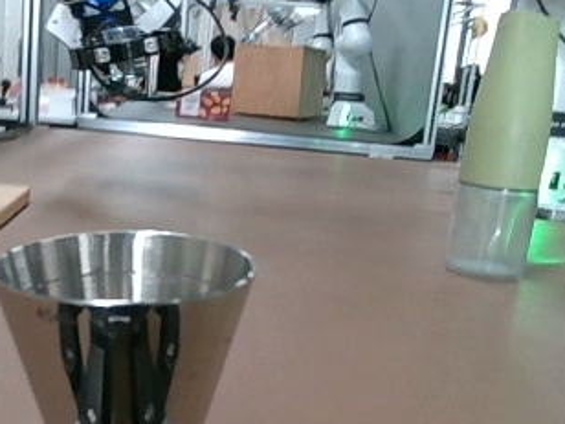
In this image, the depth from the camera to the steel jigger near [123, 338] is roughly 10 cm.
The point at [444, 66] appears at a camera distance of 249 cm.
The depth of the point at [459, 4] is 248 cm.
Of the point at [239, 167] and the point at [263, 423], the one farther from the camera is the point at [239, 167].
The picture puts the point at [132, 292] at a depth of 15 cm.
